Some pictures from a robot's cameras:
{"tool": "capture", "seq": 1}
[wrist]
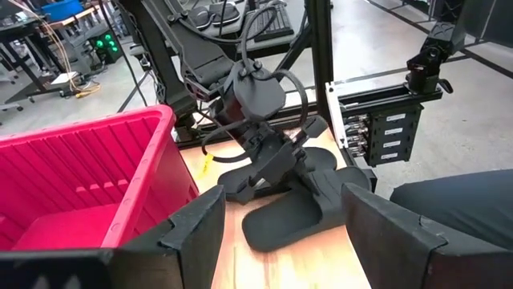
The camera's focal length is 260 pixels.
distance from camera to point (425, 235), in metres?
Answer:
0.063 meters
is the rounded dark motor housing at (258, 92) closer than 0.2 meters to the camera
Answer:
no
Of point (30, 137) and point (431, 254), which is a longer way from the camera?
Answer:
point (30, 137)
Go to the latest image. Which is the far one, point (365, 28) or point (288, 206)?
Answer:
point (365, 28)
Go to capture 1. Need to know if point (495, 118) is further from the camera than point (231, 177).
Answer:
yes
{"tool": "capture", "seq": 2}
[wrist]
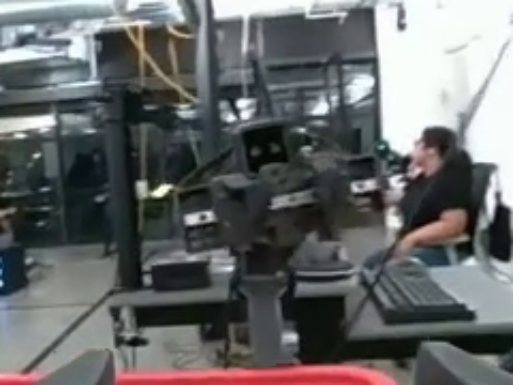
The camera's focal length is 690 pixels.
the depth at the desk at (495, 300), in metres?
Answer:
1.424 meters
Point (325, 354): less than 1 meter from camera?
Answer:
no
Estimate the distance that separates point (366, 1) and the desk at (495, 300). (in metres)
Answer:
5.027 meters
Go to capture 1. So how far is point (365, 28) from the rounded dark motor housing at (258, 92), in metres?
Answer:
4.290 meters
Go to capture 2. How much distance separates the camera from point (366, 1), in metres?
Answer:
6.088 meters
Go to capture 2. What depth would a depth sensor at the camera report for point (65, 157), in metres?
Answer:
6.389 meters
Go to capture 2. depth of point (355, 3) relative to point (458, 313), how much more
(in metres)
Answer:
4.829 meters
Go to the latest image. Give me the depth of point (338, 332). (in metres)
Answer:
1.293 meters
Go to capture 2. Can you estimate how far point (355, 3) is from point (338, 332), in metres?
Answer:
5.192 meters
